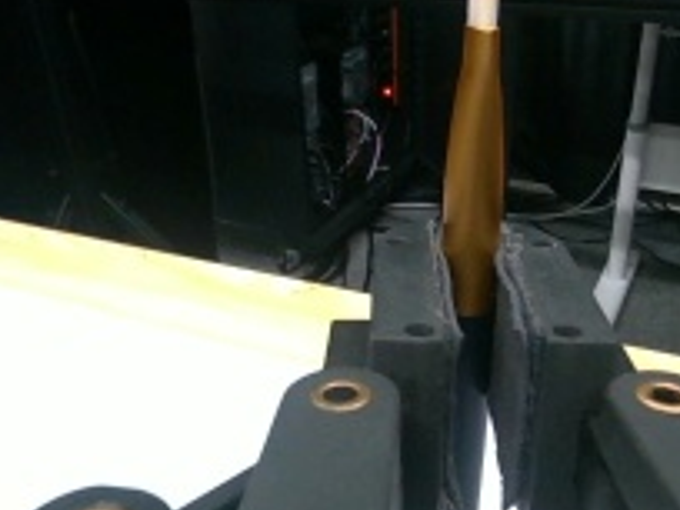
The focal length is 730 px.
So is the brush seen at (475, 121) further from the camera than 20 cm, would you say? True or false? False
